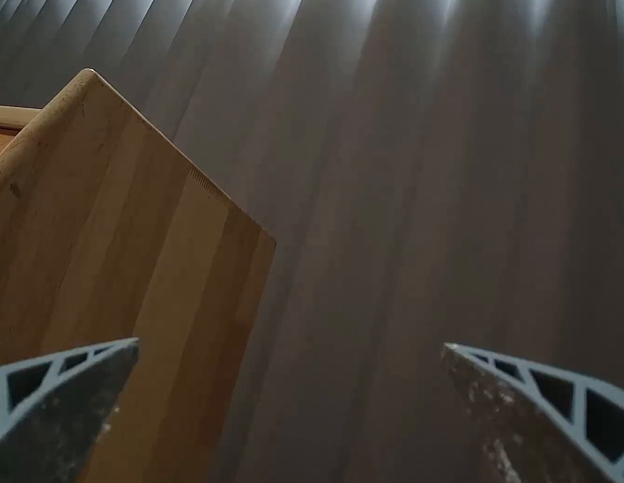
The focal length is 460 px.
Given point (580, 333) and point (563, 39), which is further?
point (563, 39)

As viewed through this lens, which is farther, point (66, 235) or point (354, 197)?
point (354, 197)

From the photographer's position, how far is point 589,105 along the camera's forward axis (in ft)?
3.09

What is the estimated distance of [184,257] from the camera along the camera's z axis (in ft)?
1.06

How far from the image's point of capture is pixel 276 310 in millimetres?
1042

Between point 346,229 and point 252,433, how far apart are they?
49.3 centimetres

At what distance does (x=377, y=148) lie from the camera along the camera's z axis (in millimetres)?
1100

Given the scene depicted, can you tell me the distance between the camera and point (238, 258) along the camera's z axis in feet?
1.33

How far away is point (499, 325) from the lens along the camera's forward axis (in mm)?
869

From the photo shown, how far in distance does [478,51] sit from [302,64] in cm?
47.7

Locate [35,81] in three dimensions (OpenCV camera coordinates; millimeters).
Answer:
(-1063, -612, 1589)

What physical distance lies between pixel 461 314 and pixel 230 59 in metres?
0.99

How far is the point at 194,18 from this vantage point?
1.39 meters

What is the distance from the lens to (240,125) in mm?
1245

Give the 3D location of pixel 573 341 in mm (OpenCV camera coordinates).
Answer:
(482, 188, 811)

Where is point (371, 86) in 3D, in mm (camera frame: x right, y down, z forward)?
(156, -402, 1152)

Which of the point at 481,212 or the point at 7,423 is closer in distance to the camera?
the point at 7,423

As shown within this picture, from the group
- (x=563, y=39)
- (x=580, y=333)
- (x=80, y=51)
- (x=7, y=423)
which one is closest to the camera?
(x=7, y=423)

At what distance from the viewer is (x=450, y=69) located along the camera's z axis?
3.597 ft

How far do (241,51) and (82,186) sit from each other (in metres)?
1.24

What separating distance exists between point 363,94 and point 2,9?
78.45 inches

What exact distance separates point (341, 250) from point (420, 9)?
718 mm

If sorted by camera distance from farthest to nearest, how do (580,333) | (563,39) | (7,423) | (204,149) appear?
(204,149), (563,39), (580,333), (7,423)
